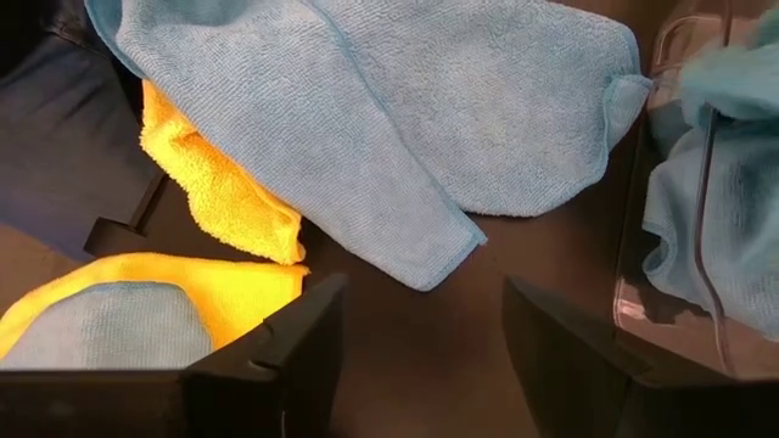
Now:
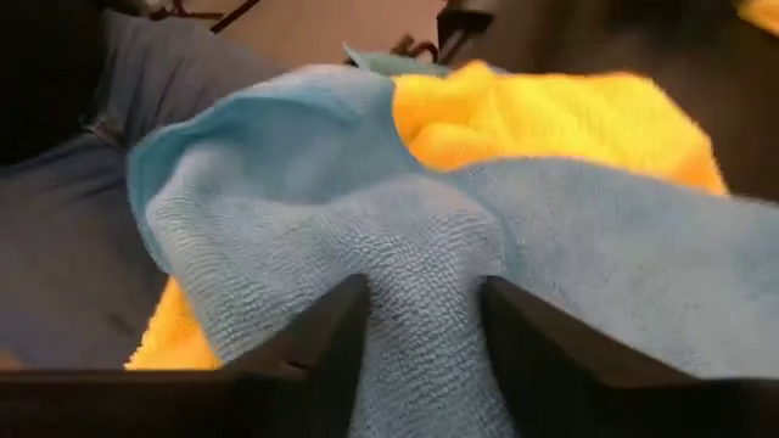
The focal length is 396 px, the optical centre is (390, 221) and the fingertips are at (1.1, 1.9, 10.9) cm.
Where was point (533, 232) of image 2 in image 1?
[354, 25]
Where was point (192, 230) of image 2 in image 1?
[148, 51]
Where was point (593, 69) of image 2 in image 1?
out of view
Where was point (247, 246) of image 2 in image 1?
[183, 54]
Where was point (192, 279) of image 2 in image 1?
[158, 79]
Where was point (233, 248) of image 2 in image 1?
[175, 58]
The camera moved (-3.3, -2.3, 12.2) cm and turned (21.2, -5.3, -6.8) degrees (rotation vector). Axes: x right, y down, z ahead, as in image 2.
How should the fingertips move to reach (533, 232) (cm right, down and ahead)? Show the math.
In image 1: (354, 25)
Lens distortion: small
With the camera's turn undone = (354, 25) rotated by (-21.2, 5.3, 6.8) degrees = (406, 185)
Disparity in x = 406 - 533 = -127 px
Pixels from centre = 406 - 390 = 16 px
Depth = (focal length * move right - pixels from centre * move ahead) / disparity = (396 * (-3.3) - 16 * 12.2) / (-127) = (-1306.8 - 195.2) / (-127) = -1502 / (-127) = 11.8 cm
Right of the camera = (x - centre x) * depth / focal length = (533 - 390) * 11.8 / 396 = 4.3 cm
Down from the camera = (y - centre y) * depth / focal length = (232 - 221) * 11.8 / 396 = 0.3 cm
Offset = (right, down, depth) - fingertips = (4.3, 0.3, 11.8) - (1.1, 1.9, 10.9) = (3.2, -1.6, 0.9) cm
Between the fingers? maybe
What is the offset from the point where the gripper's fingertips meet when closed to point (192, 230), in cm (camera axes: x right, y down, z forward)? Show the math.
In image 1: (148, 51)
Lens distortion: too large to triangulate
Estimated depth: about 11.9 cm
Right of the camera = (x - centre x) * depth / focal length = (192 - 390) * 11.9 / 396 = -6.0 cm
Down from the camera = (y - centre y) * depth / focal length = (230 - 221) * 11.9 / 396 = 0.3 cm
Offset = (right, down, depth) - fingertips = (-6.0, 0.3, 11.9) - (1.1, 1.9, 10.9) = (-7.1, -1.6, 1.0) cm
Between the fingers? no
